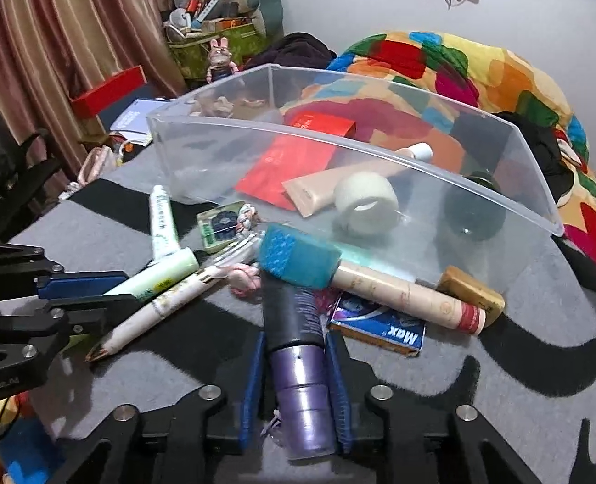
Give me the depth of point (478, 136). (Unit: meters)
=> 0.209 meters
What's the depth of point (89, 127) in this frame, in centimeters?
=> 84.3 centimeters
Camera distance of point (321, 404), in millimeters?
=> 92 millimeters
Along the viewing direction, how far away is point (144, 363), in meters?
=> 0.121 meters
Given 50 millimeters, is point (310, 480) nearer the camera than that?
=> no
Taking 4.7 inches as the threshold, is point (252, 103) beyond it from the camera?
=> yes
